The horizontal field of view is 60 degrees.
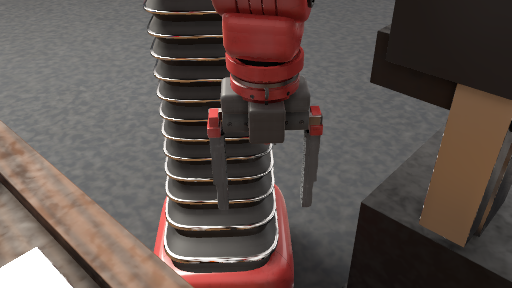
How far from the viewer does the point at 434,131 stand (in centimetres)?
234.4

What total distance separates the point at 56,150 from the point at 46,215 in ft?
6.020

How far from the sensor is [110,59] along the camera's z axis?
3130 mm

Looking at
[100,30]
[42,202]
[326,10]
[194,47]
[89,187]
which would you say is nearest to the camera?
[42,202]

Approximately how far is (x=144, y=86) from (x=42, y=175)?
2240mm

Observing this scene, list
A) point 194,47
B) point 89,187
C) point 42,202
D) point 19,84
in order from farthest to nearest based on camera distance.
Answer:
point 19,84 > point 89,187 > point 194,47 > point 42,202

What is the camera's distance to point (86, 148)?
2.250 m

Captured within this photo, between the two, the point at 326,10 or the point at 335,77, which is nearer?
the point at 335,77

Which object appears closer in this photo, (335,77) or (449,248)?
(449,248)

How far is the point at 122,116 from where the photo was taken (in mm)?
2500

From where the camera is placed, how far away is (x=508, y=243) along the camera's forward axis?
3.365 feet

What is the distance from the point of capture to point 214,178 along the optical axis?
1.532 ft

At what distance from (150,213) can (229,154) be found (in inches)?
27.59

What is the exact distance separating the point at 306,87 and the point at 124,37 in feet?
10.905

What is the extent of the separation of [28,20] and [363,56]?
280.6 centimetres

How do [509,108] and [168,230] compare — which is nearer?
[509,108]

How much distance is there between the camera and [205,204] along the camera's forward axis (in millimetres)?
1351

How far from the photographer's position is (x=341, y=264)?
163.3 cm

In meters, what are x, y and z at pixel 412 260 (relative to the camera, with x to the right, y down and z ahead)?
(0.388, 0.289, 1.109)

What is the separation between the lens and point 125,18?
3816 mm

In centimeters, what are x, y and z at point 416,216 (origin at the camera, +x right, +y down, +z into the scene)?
(39.5, 17.9, 110.0)

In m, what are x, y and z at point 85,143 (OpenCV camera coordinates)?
(-0.873, -0.003, 2.287)

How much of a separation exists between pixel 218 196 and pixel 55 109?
7.810ft
